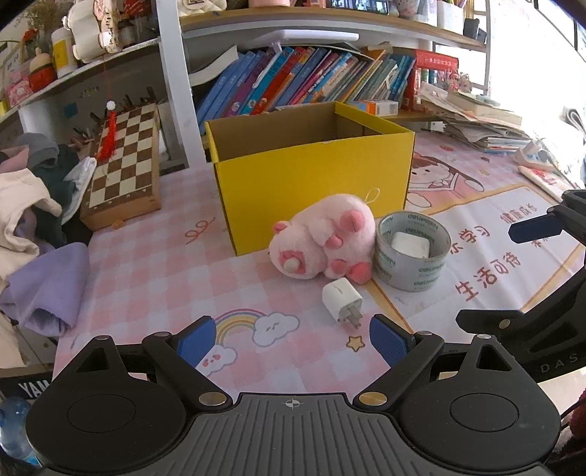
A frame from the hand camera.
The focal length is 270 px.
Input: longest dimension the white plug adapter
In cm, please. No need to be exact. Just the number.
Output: 5
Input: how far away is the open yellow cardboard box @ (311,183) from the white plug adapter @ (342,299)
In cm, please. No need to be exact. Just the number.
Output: 13
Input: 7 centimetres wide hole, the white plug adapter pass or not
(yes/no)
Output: yes
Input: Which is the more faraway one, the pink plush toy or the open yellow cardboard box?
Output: open yellow cardboard box
